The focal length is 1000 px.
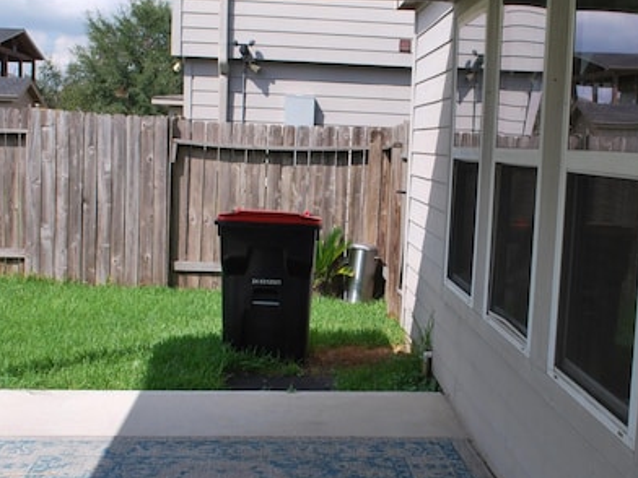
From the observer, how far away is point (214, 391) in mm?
6249

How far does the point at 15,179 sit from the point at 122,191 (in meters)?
1.10

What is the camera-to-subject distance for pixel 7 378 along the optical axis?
6.30 metres

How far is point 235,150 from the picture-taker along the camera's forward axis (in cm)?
1003

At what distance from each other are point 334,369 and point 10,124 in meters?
4.84

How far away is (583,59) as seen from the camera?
3400 mm

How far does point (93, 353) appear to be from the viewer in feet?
22.9

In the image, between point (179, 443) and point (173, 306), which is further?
point (173, 306)

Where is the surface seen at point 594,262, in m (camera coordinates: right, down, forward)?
(0.90, 0.08, 3.21)

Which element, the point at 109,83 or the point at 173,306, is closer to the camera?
the point at 173,306

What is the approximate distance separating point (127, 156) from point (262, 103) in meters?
3.35

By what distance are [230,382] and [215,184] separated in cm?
377

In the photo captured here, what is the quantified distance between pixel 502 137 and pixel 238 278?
9.33 ft

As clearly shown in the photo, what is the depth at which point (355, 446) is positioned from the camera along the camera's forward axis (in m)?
5.06

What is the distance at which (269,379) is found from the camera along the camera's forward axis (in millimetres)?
6717

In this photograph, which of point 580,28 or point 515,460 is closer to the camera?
point 580,28

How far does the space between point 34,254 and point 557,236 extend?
24.3 feet

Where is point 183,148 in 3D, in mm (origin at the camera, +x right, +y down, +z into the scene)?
(-1335, -888, 9981)

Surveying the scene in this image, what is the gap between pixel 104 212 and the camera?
9.91 metres

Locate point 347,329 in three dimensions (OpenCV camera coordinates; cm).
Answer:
(23, 74, 817)

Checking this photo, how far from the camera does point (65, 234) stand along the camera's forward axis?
9.95 meters

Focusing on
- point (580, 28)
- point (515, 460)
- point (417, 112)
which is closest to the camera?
point (580, 28)

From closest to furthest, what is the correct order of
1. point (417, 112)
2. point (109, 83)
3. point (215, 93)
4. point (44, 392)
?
point (44, 392)
point (417, 112)
point (215, 93)
point (109, 83)
